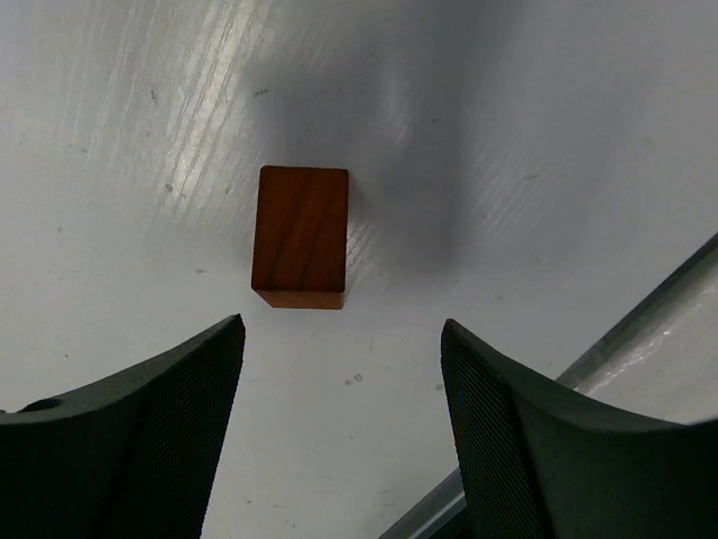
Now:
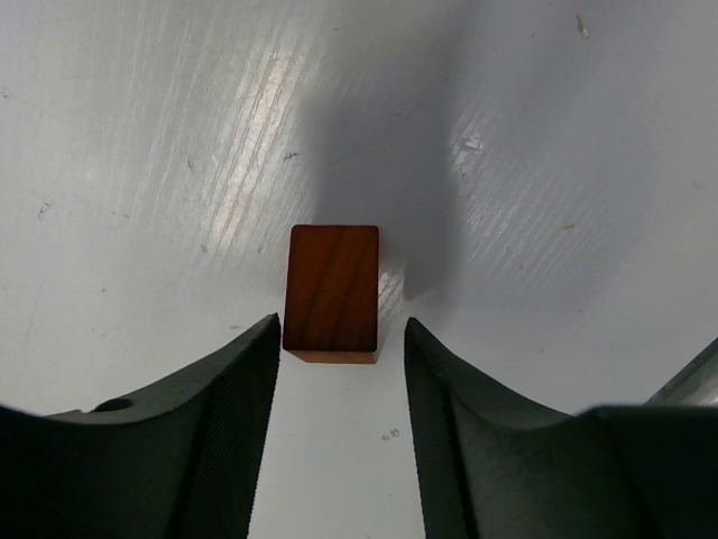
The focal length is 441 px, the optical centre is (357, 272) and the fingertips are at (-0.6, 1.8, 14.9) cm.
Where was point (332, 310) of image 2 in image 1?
[301, 251]
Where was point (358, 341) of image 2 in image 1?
[327, 282]
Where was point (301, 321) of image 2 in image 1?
[270, 262]
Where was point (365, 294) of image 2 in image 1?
[334, 236]
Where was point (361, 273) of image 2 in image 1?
[331, 215]
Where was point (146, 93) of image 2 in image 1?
[104, 14]
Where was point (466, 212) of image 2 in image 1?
[434, 159]
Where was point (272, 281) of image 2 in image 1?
[239, 223]
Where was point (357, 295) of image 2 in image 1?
[326, 237]
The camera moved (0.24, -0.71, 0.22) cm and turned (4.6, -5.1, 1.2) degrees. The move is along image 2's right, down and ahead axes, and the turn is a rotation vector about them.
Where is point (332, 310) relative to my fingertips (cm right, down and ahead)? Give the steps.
Match in image 1: (301, 251)
Lens distortion: small
Corrected for the turn = (301, 251) rotated by (-4.6, 5.1, -1.2) degrees = (341, 287)
Parallax in y = 287 - 310 = -23 px
Pixels from centre = 287 - 272 = 15 px
Depth = (focal length * move down - pixels from centre * move ahead) / parallax = (441 * (-0.71) - 15 * 0.22) / (-23) = (-313.11 - 3.3) / (-23) = -316.41 / (-23) = 13.8 cm
Right of the camera = (x - centre x) * depth / focal length = (332 - 357) * 13.8 / 441 = -0.8 cm
Down from the camera = (y - centre y) * depth / focal length = (310 - 272) * 13.8 / 441 = 1.2 cm
Offset = (right, down, depth) - fingertips = (-0.8, 1.2, 13.8) - (-0.6, 1.8, 14.9) = (-0.2, -0.6, -1.1) cm
Is that point where the fingertips would close? maybe
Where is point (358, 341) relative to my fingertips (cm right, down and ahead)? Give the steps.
Match in image 1: (327, 282)
Lens distortion: small
Corrected for the turn = (327, 282) rotated by (-4.6, 5.1, -1.2) degrees = (367, 318)
Parallax in y = 318 - 341 = -23 px
Pixels from centre = 318 - 272 = 46 px
Depth = (focal length * move down - pixels from centre * move ahead) / parallax = (441 * (-0.71) - 46 * 0.22) / (-23) = (-313.11 - 10.12) / (-23) = -323.23 / (-23) = 14.1 cm
Right of the camera = (x - centre x) * depth / focal length = (358 - 357) * 14.1 / 441 = 0.0 cm
Down from the camera = (y - centre y) * depth / focal length = (341 - 272) * 14.1 / 441 = 2.2 cm
Offset = (right, down, depth) - fingertips = (0.0, 2.2, 14.1) - (-0.6, 1.8, 14.9) = (0.6, 0.4, -0.8) cm
Is that point where the fingertips would close? yes
